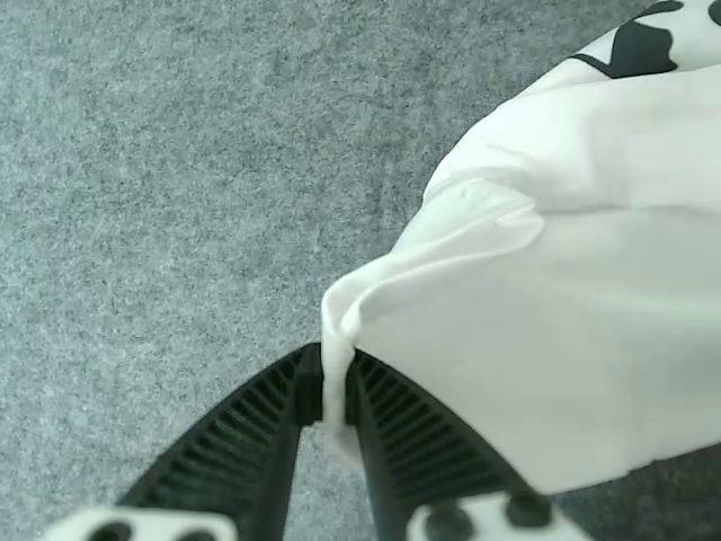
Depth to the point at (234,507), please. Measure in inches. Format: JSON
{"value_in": 3.1}
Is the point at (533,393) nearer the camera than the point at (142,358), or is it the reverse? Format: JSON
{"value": "point at (533,393)"}
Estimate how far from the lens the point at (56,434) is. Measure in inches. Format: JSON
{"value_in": 10.7}
